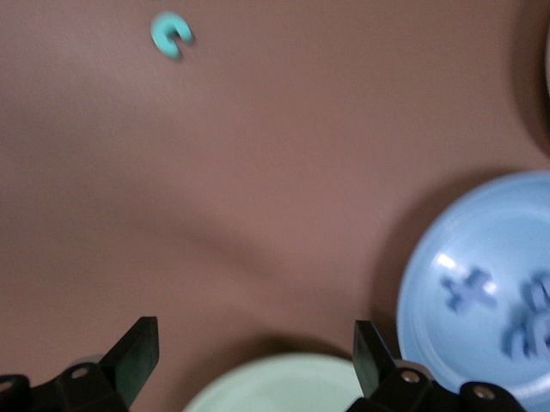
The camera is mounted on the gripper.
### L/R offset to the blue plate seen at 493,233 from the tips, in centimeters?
right by 16.9 centimeters

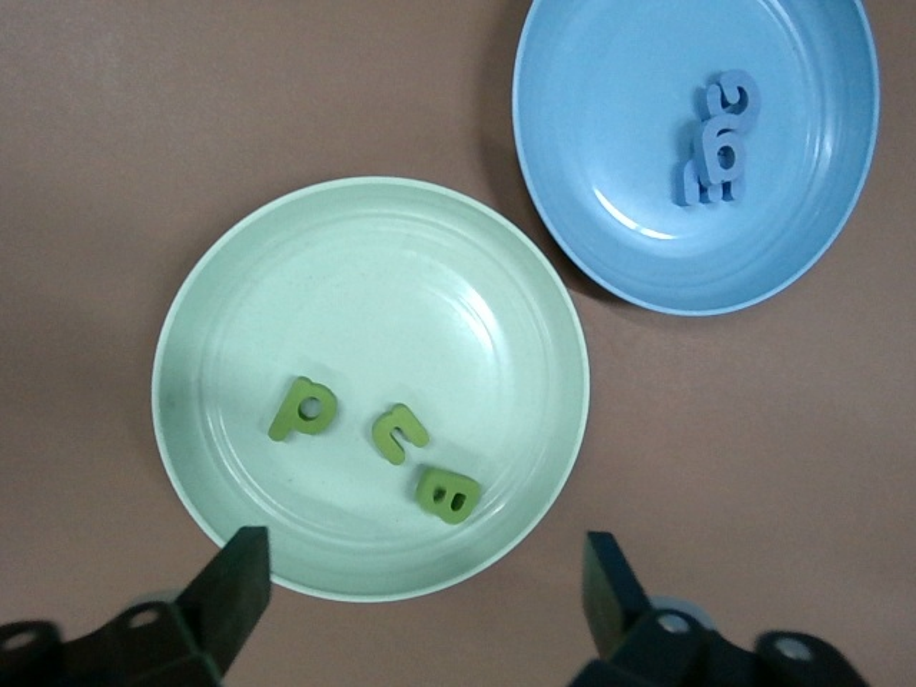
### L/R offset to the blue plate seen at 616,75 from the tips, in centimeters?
right by 8.6 centimeters

